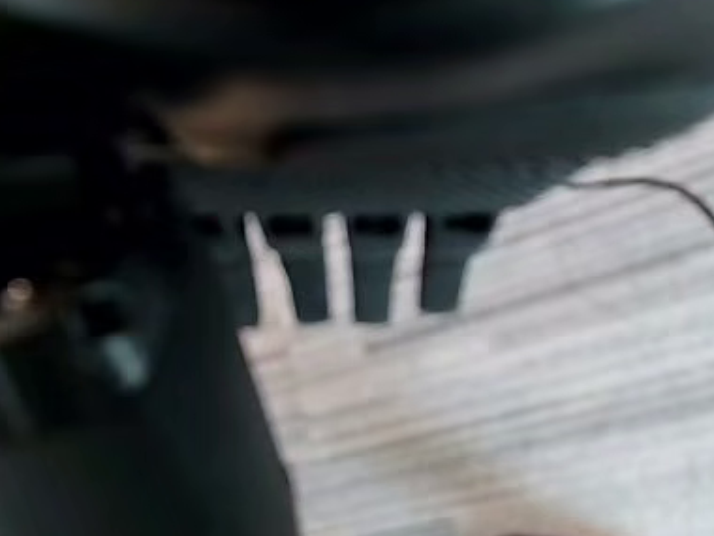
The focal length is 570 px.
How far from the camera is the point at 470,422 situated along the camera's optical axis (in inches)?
23.62

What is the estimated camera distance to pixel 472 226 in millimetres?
117

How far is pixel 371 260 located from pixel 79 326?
0.079 m

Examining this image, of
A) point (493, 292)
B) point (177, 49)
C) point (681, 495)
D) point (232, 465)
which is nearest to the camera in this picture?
point (177, 49)

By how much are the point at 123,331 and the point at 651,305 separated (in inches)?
23.80

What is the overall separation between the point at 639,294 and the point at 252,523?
0.586m

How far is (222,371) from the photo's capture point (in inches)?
3.04

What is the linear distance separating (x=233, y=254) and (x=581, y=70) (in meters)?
0.081

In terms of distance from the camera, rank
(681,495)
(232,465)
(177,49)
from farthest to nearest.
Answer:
(681,495)
(232,465)
(177,49)

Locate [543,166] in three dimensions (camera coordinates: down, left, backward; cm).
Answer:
(-1.2, -2.2, -6.9)

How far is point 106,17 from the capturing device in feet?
0.162

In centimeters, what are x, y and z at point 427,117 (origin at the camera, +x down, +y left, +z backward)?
(-1.5, -0.7, -5.9)

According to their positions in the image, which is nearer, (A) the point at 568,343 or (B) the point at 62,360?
(B) the point at 62,360

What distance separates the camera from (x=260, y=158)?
0.211 feet

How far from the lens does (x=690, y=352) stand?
54.9 centimetres

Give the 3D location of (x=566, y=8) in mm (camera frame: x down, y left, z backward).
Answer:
(-22, -18, -51)

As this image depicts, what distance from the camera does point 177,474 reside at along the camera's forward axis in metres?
0.070

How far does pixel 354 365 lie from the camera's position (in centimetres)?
66.2

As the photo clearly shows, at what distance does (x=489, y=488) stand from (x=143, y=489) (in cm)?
57.3

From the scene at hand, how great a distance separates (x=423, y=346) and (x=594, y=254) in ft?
0.682

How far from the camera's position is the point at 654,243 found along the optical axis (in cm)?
58.7

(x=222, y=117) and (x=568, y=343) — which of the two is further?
(x=568, y=343)
